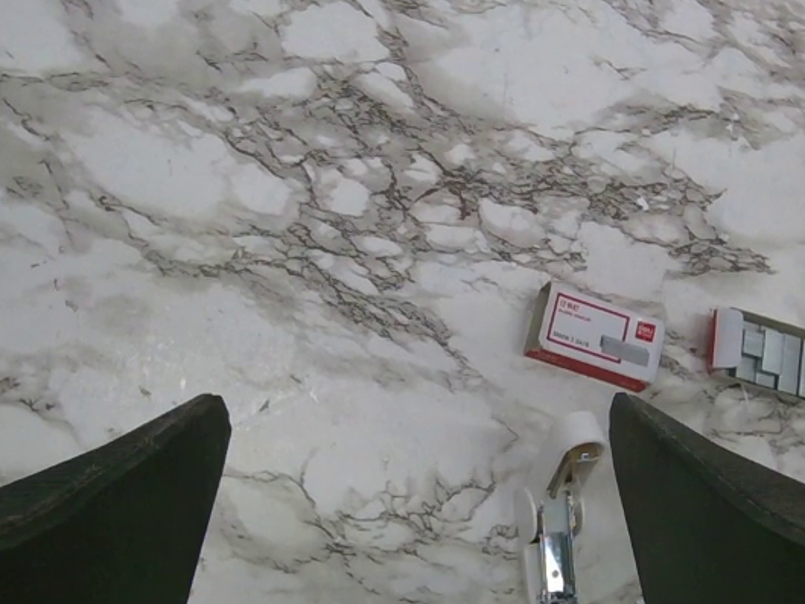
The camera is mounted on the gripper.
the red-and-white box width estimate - 3.9 centimetres.
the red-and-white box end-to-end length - 7.1 centimetres.
